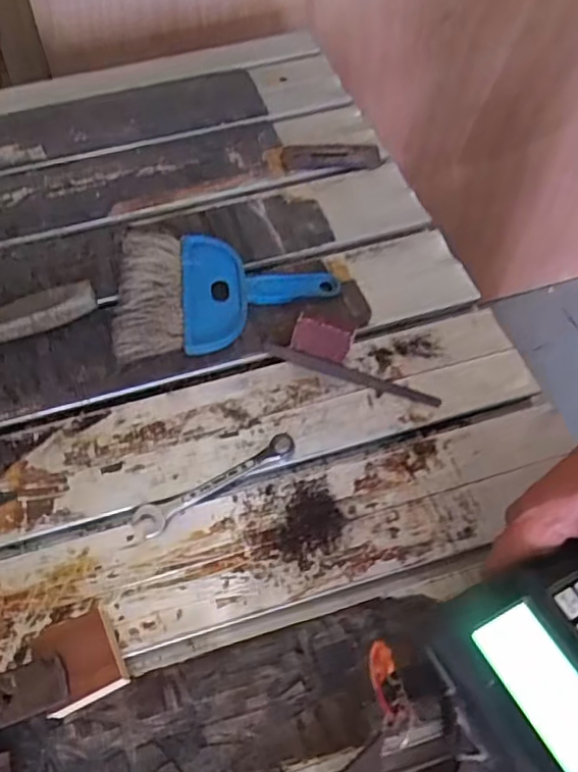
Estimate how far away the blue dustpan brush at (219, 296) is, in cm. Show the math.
Edge pixels: (117, 294), (339, 294)
Real span across the line of sight ≈ 19.2 cm
Span in the image = 339 - 117 = 222 px
Focal length ≈ 610 px
Distance from the camera = focal length · real span / span in the image = 610 · 19.2 / 222 = 52.8 cm
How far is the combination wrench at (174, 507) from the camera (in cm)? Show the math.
Edge pixels: (132, 529), (295, 443)
Real span across the line of sight ≈ 13.6 cm
Span in the image = √((295 - 132)² + (529 - 443)²) = 184 px
Distance from the camera = focal length · real span / span in the image = 610 · 13.6 / 184 = 45.1 cm
